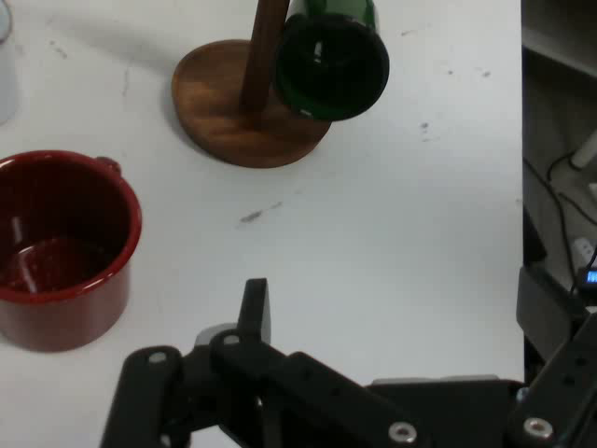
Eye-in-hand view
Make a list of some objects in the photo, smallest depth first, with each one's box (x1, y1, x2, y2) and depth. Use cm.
1. red enamel mug: [0, 151, 142, 351]; 39.1 cm
2. white cup: [0, 0, 18, 124]; 44.8 cm
3. wooden mug holder: [172, 0, 330, 168]; 50.1 cm
4. green glass cup: [273, 0, 390, 121]; 50.2 cm

